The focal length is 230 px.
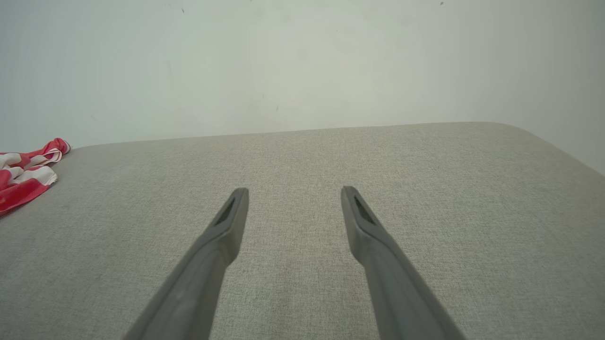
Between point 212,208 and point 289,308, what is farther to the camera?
point 212,208

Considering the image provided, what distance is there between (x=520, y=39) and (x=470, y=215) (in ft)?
1.803

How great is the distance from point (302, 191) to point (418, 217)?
0.128m

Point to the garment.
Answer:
(25, 174)

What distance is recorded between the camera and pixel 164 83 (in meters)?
0.614

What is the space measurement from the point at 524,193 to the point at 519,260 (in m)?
0.103

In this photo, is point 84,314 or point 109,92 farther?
point 109,92

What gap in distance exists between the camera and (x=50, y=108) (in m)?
0.679

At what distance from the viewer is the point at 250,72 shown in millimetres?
582

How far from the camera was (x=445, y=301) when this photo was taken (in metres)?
0.167

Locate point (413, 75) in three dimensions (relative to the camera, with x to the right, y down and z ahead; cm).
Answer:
(26.8, -27.1, 55.3)

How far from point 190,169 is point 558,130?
89.9cm

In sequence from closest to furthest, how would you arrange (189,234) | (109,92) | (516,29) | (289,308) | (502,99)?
(289,308) < (189,234) < (516,29) < (502,99) < (109,92)

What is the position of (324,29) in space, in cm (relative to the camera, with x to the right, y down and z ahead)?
(5.1, -36.1, 51.9)

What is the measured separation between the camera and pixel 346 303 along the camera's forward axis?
0.174m

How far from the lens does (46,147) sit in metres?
0.481

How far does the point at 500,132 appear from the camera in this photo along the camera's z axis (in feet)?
1.251

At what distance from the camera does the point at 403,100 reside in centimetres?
58.6
